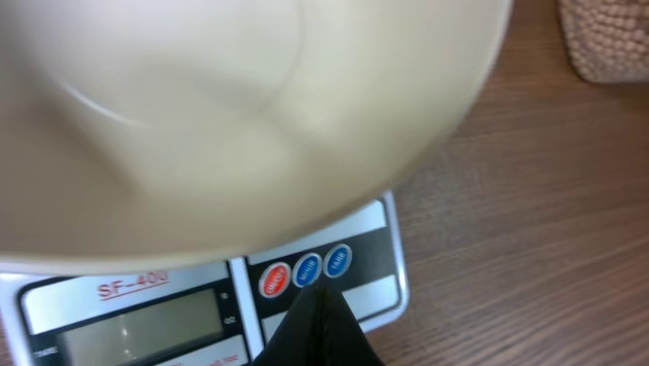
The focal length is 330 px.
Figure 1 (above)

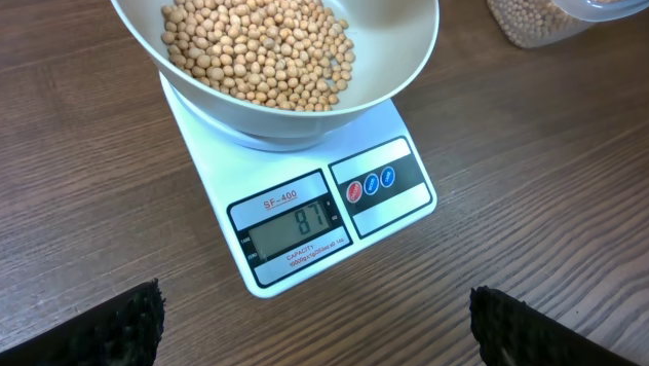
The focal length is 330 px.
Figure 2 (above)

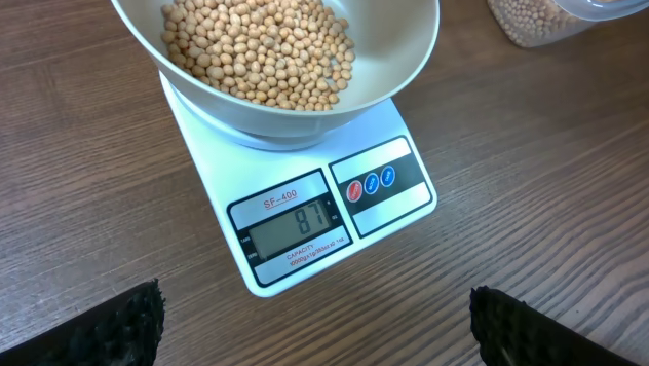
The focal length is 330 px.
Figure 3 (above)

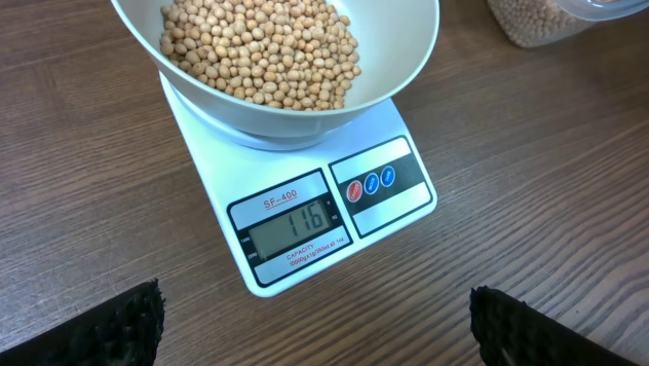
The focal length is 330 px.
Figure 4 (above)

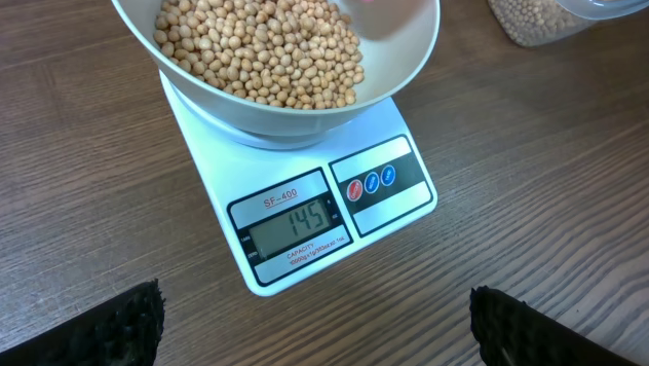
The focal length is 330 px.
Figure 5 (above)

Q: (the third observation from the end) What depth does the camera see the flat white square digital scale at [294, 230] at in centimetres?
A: 21.4 centimetres
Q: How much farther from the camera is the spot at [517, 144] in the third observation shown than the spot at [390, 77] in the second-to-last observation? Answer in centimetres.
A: 11.5 centimetres
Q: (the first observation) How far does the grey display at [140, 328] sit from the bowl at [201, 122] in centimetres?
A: 7.8 centimetres
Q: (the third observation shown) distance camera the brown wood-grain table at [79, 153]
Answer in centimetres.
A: 21.2 centimetres
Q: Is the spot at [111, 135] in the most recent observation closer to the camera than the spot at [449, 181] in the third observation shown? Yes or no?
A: yes
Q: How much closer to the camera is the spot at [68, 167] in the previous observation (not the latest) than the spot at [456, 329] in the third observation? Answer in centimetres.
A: 3.3 centimetres
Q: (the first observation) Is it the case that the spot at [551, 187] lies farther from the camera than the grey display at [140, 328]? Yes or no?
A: yes
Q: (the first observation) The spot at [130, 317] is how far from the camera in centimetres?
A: 11.9 centimetres
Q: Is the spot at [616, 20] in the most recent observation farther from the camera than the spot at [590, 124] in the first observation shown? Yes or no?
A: yes
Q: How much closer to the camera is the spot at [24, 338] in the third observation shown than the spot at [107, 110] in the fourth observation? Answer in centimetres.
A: 4.5 centimetres
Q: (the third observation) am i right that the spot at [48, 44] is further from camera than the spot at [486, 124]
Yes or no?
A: no
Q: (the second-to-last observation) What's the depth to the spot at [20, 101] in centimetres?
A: 21.2 centimetres
